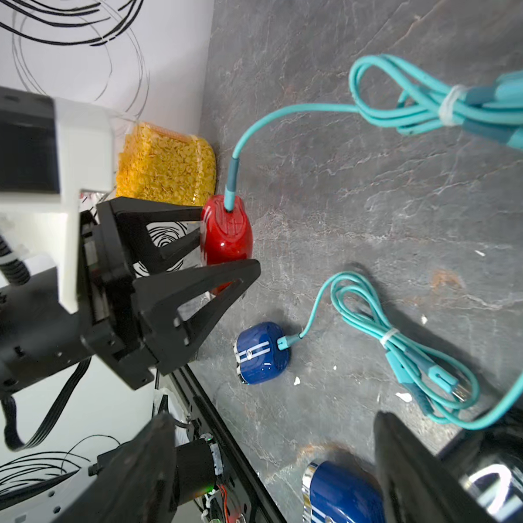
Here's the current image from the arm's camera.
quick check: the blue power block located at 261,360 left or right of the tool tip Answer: Easy: left.
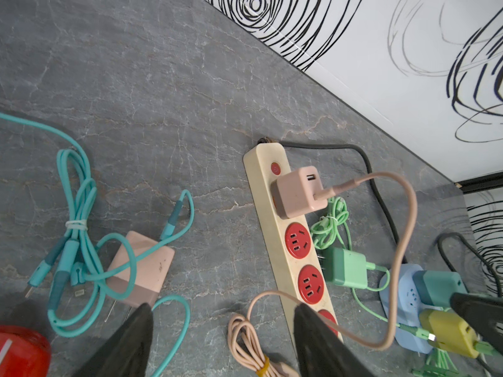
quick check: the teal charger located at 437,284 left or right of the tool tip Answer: Easy: right.
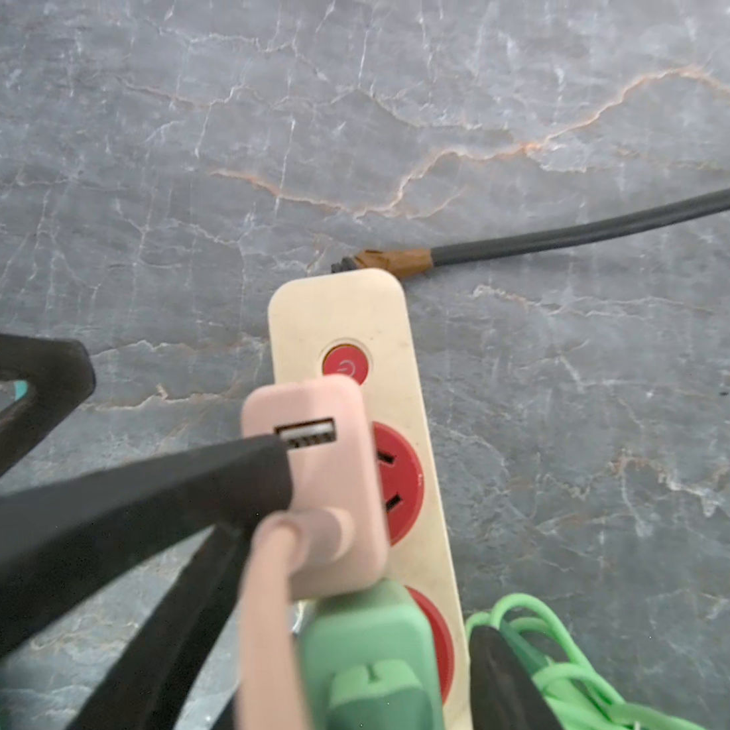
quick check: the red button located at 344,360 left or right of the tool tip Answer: Easy: left.
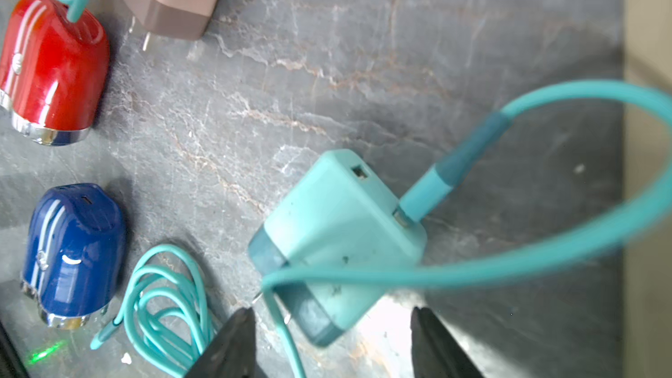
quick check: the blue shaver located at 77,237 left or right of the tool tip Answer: Easy: left.
